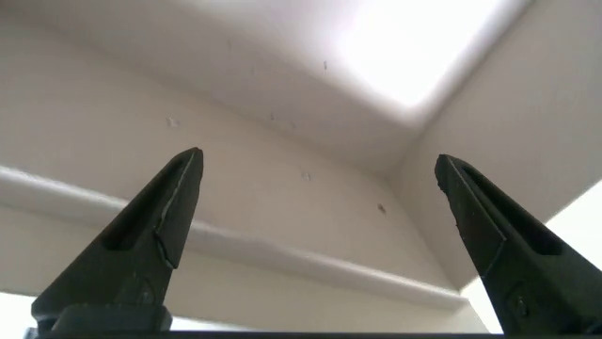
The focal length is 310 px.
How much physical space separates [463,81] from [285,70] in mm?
147

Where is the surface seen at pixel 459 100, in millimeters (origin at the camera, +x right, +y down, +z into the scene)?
(130, -55, 249)

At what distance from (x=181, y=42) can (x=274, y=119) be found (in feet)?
0.303

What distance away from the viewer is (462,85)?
9.91 inches

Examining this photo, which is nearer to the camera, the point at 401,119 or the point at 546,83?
the point at 546,83

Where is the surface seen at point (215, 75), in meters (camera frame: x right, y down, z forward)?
(-0.066, -0.072, 0.241)

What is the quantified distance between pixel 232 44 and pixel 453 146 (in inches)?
7.41

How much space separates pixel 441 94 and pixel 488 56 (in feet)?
0.142

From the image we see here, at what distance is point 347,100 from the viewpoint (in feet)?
0.893

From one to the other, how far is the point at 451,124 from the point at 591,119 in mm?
93

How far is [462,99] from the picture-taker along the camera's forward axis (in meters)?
0.247

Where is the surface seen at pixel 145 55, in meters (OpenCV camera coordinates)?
(-0.113, -0.083, 0.225)

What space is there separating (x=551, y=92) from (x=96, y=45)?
30.3 centimetres

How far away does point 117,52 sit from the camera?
221mm

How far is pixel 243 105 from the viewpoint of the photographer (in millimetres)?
257

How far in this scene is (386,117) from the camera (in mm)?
283

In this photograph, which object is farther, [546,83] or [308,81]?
[308,81]

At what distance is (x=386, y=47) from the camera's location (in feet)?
0.835

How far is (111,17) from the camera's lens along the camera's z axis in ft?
0.692

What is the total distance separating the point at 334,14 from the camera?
236 millimetres
